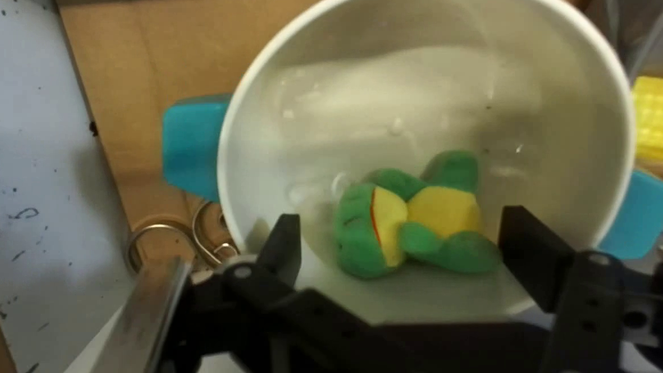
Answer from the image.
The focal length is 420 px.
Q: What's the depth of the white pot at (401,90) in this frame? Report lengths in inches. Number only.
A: 6.7
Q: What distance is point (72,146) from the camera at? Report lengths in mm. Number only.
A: 172
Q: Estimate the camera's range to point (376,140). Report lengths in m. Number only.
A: 0.178
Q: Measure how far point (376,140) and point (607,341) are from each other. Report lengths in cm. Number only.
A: 11.6
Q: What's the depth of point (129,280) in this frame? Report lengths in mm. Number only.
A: 206
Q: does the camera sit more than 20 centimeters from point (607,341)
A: no
